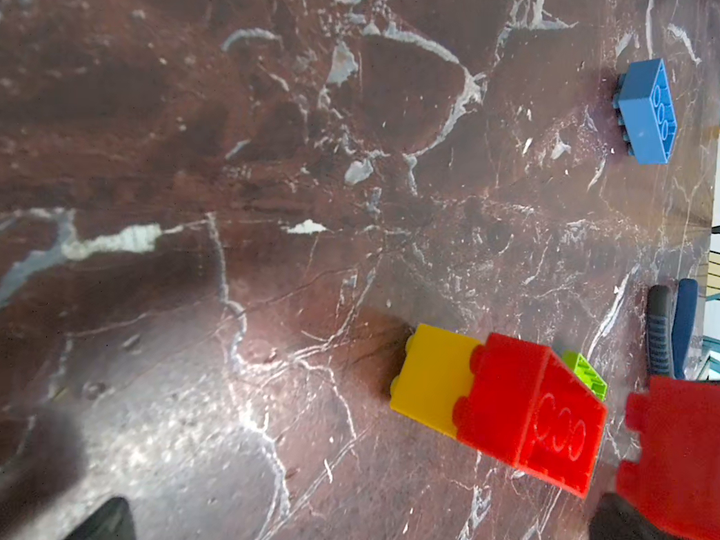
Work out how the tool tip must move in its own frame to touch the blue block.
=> 18.3 cm to the right, 3.1 cm up and 24.4 cm forward
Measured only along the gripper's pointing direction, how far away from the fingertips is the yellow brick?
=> 6.4 cm
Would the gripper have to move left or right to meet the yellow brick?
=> Right
